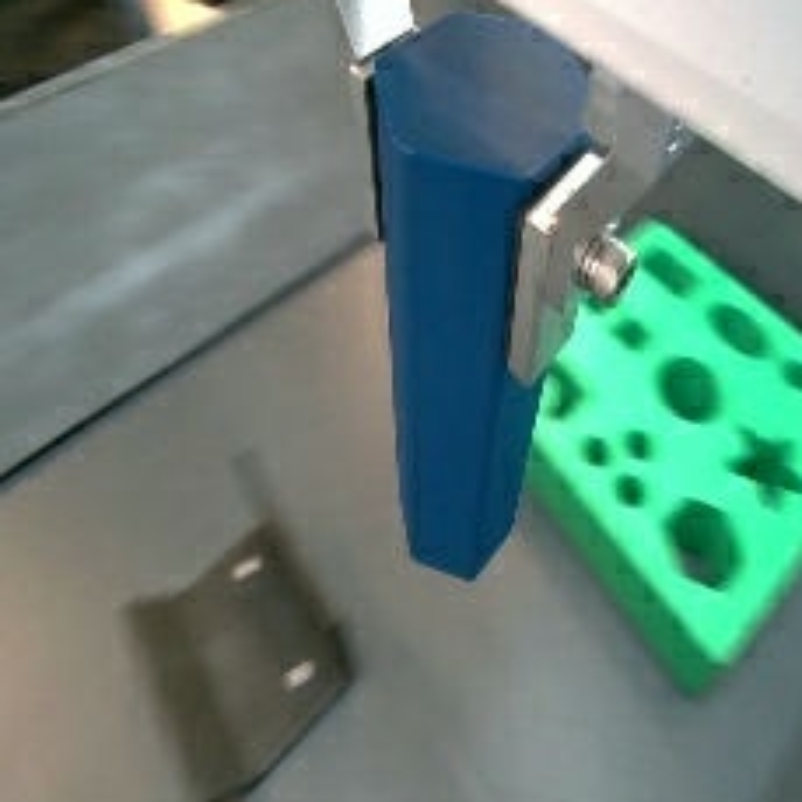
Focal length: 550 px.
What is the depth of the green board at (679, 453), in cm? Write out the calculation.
Physical size ≈ 23.2 cm
Endpoints: (593, 565), (783, 321)
Apparent size = √((783 − 593)² + (565 − 321)²) = 309 px
Depth = focal length × physical size ÷ apparent size = 550 × 23.2 ÷ 309 = 41.3 cm
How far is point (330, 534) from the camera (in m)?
0.42
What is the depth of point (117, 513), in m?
0.44
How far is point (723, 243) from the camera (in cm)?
50.5
